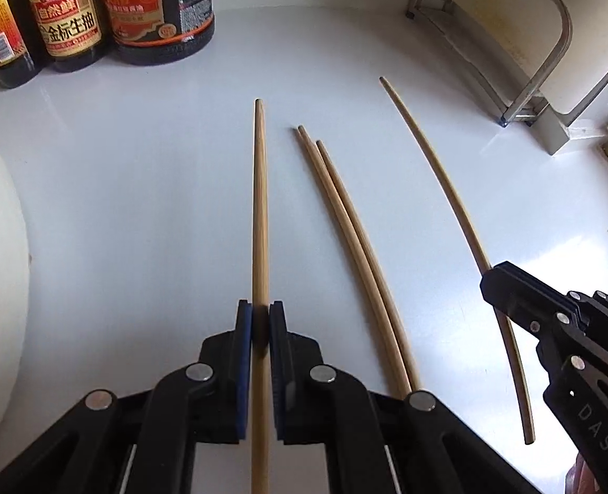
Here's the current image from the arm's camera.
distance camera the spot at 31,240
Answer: 15.8 cm.
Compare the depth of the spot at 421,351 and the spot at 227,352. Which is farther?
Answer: The spot at 421,351.
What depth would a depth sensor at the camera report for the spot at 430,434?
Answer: 6.1 cm.
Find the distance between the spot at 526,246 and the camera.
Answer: 24.5 cm.
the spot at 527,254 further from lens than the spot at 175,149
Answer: Yes.
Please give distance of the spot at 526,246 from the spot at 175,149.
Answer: 30.5 cm.
